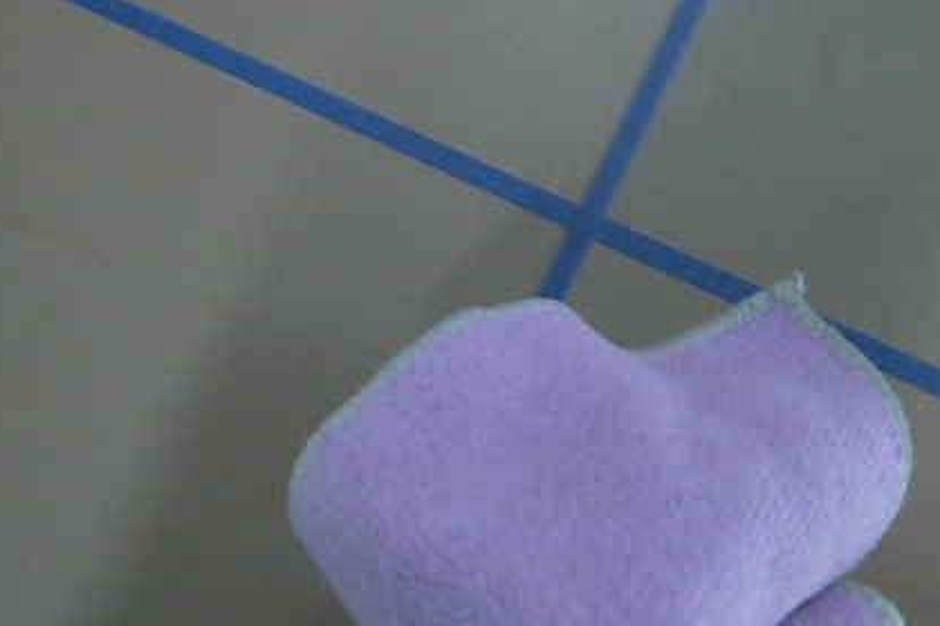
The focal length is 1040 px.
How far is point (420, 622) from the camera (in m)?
0.213
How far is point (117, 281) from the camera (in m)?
0.383
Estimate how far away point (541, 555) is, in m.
0.217
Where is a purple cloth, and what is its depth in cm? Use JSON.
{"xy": [512, 613], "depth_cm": 21.0}
